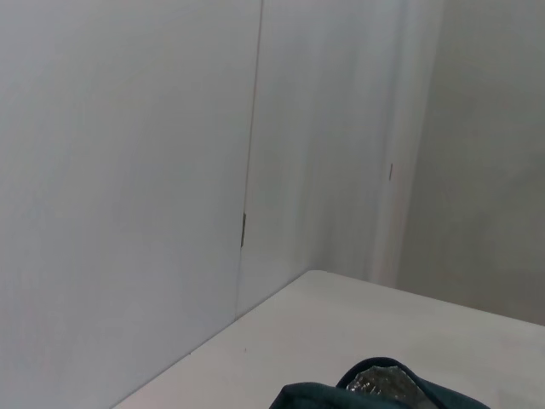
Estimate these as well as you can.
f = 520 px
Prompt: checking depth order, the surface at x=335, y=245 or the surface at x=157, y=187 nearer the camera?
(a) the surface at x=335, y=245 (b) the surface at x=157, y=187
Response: b

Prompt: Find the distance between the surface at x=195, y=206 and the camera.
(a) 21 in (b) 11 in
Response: a

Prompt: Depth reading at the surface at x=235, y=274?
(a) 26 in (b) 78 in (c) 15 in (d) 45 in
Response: a

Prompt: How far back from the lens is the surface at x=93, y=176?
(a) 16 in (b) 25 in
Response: a

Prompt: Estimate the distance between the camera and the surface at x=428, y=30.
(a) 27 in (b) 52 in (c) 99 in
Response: b

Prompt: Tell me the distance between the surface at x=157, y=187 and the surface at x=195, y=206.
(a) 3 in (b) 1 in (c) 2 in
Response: a

